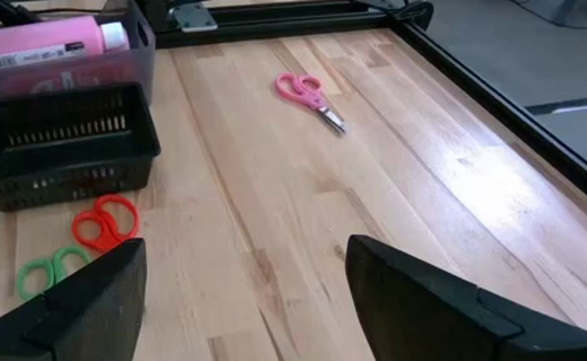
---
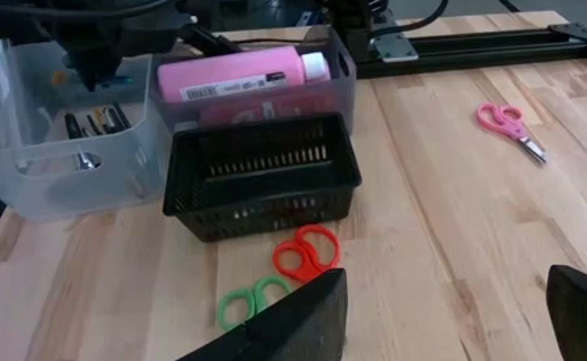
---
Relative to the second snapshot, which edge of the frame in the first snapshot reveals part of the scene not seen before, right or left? Right
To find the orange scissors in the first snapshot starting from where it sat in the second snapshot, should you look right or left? Left
